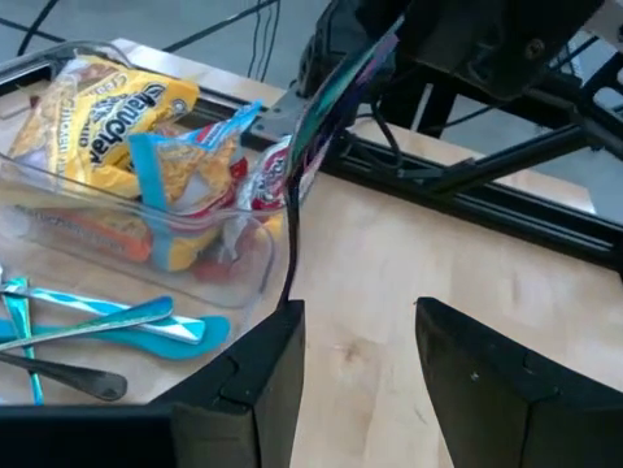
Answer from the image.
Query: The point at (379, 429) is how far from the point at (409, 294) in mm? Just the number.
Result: 129
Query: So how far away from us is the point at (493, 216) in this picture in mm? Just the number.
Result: 461
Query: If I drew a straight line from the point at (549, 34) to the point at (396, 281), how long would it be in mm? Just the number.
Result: 284
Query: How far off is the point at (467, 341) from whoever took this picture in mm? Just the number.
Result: 77
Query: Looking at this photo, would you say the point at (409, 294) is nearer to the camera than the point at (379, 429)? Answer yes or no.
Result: No.
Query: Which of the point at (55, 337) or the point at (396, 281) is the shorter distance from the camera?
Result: point at (55, 337)
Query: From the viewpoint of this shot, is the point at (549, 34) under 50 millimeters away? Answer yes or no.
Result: No.
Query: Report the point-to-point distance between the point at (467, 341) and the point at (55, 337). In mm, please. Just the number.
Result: 279
